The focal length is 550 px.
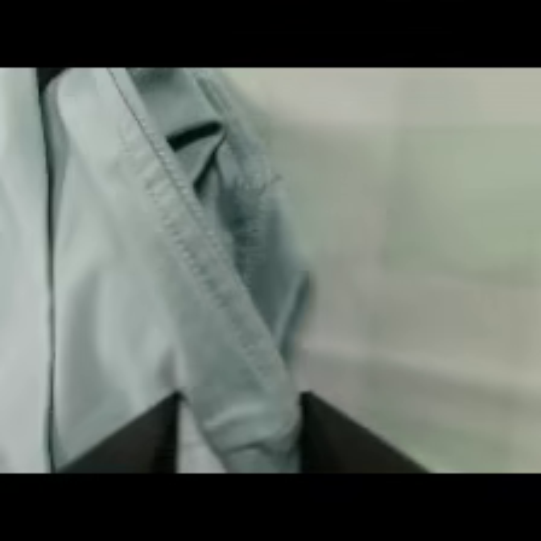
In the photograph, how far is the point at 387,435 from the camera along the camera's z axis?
152 mm

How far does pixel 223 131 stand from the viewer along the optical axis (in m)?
0.179

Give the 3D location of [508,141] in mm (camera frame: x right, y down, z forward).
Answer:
(67, -40, 137)

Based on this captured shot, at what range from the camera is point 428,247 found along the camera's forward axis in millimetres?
147

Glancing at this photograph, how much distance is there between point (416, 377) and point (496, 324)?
2.4 centimetres

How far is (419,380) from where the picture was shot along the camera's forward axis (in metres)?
0.148

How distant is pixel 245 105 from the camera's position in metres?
0.178

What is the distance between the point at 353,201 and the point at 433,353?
0.156ft

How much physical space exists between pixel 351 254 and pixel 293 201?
0.083 feet

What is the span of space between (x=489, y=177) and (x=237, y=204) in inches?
2.87

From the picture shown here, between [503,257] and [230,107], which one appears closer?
[503,257]

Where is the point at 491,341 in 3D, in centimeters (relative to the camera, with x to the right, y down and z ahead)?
(6.4, 1.0, 13.9)

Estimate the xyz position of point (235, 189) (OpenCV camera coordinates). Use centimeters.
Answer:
(0.0, -3.6, 17.7)

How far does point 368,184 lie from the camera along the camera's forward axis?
155 millimetres

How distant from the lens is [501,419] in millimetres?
137

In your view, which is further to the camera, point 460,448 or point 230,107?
point 230,107

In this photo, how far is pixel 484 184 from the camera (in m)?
0.140

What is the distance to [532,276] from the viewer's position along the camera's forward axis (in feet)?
0.439

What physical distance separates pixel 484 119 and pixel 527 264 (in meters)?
0.038

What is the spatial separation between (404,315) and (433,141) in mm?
47
